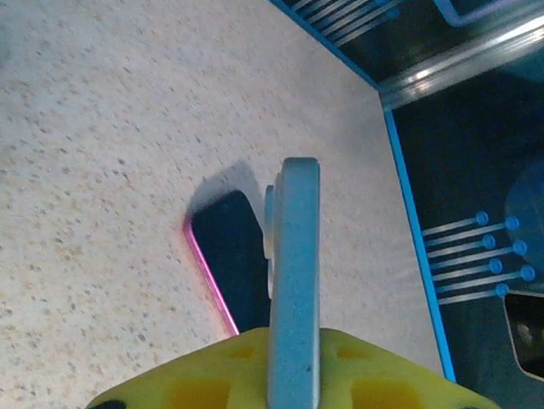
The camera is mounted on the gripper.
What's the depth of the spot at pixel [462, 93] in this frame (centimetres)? 74.6
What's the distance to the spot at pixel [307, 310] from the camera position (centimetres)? 7.3
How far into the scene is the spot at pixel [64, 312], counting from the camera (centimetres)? 23.0
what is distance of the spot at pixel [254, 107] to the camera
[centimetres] 42.7
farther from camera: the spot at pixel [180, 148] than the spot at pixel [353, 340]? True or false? true
